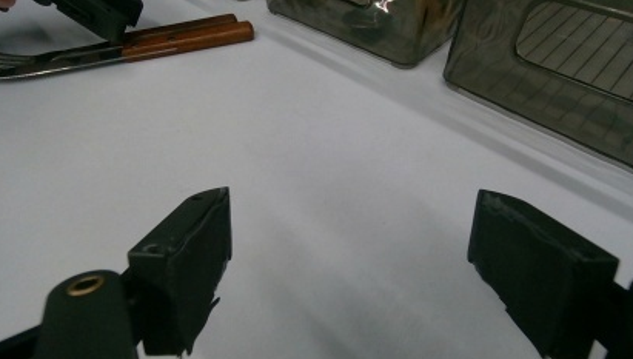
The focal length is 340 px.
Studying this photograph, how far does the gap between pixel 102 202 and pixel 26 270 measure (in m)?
0.041

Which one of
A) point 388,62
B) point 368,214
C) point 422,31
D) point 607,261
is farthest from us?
point 388,62

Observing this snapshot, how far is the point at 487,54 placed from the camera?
17.8 cm

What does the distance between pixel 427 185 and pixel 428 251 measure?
35 millimetres

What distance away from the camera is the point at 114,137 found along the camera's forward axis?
199 mm

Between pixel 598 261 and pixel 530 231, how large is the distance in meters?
0.014

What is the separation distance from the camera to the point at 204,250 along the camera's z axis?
77mm

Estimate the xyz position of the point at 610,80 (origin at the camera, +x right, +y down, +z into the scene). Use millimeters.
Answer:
(145, -49, 165)

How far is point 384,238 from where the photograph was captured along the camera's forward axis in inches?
5.76

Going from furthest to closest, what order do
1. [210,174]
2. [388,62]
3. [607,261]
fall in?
[388,62]
[210,174]
[607,261]

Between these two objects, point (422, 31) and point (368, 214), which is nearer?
point (368, 214)

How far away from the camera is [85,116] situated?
0.214m

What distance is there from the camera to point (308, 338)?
0.402 feet

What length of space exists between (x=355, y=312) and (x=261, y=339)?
3.7cm

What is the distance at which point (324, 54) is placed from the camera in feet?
0.784

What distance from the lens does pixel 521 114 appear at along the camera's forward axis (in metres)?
0.183

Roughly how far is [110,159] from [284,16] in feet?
0.583

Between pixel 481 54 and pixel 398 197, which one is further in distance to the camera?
pixel 481 54

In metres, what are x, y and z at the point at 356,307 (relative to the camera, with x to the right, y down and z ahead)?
(0.015, 0.049, 0.128)

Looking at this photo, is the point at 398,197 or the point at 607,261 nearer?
the point at 607,261

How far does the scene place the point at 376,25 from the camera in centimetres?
21.7

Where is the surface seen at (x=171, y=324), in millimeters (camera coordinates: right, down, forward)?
(-29, 29, 66)

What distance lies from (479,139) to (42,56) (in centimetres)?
31.1
